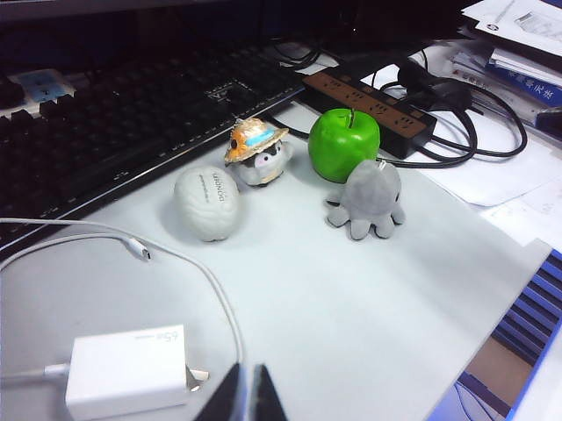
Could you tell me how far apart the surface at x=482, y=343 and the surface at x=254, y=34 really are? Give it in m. ~0.611 m
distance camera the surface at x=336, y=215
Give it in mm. ~409 mm
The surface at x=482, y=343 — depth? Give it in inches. ~13.1 in
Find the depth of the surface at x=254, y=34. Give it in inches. ~28.0 in
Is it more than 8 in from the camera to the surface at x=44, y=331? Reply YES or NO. YES
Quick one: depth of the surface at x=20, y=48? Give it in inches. ~18.9 in
